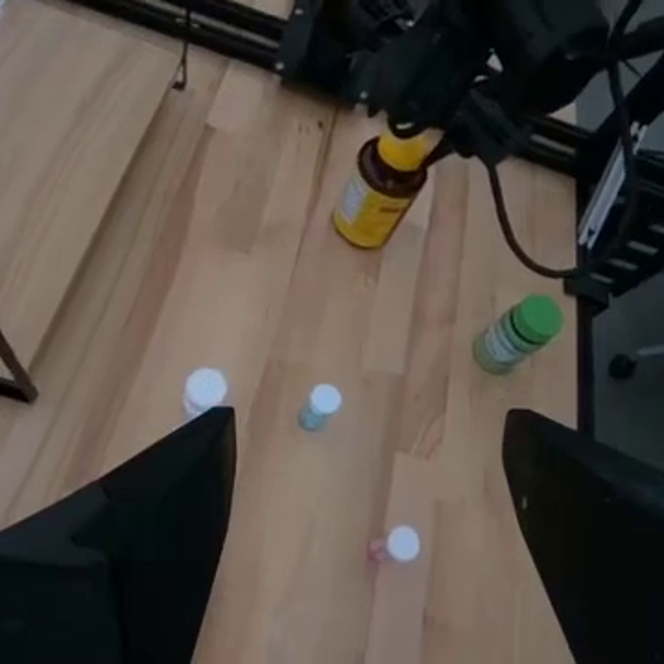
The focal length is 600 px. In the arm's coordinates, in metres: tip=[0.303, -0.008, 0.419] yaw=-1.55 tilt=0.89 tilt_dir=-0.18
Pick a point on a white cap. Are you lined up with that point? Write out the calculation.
White cap: pixel (403, 545)
Going straight down, the gripper lands at: (210, 620)
Gap right in the picture ≈ 0.142 m
Gap up in the picture ≈ 0.053 m
Picture right, in the arm's axes = (cos(yaw), sin(yaw)) = (cos(-1.55), sin(-1.55)) = (0.021, -1.000)
Picture up, in the arm's axes = (-sin(yaw), cos(yaw)) = (1.000, 0.021)
Move = gap right * picture right + gap up * picture up = 0.142 * (0.021, -1.000) + 0.053 * (1.000, 0.021) = (0.056, -0.141) m
Target = tip + move = (0.303, -0.008) + (0.056, -0.141) = (0.359, -0.149) m
Length of the move = sqrt(0.056^2 + (-0.141)^2) = 0.152 m
Lined up (within 0.02 m)? 0.152 >= 0.02, so no
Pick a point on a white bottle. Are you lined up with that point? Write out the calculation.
White bottle: pixel (325, 399)
Going straight down, the gripper lands at: (210, 620)
Gap right in the picture ≈ 0.075 m
Gap up in the picture ≈ 0.167 m
Picture right, in the arm's axes = (cos(yaw), sin(yaw)) = (cos(-1.55), sin(-1.55)) = (0.021, -1.000)
Picture up, in the arm's axes = (-sin(yaw), cos(yaw)) = (1.000, 0.021)
Move = gap right * picture right + gap up * picture up = 0.075 * (0.021, -1.000) + 0.167 * (1.000, 0.021) = (0.169, -0.071) m
Target = tip + move = (0.303, -0.008) + (0.169, -0.071) = (0.472, -0.079) m
Length of the move = sqrt(0.169^2 + (-0.071)^2) = 0.183 m
Lined up (within 0.02 m)? 0.183 >= 0.02, so no
